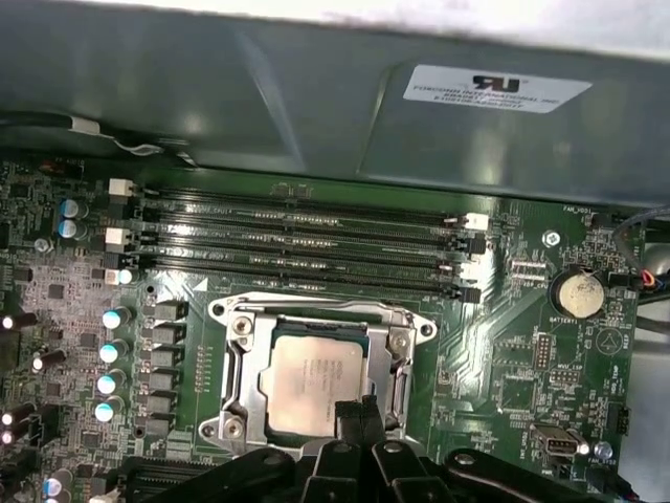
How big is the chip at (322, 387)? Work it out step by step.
Actual size ≈ 4.4 cm
Endpoints: (260, 379), (360, 392)
Size in the image = √((360 − 260)² + (392 − 379)²) = 101 px
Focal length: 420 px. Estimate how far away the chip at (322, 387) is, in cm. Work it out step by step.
Depth = focal length × actual size ÷ size in the image = 420 × 4.4 ÷ 101 = 18.3 cm
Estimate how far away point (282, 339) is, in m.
0.180
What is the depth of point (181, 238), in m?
0.185
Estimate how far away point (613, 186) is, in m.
0.148
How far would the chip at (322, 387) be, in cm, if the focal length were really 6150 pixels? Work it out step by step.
Depth = focal length × actual size ÷ size in the image = 6150 × 4.4 ÷ 101 = 267.9 cm
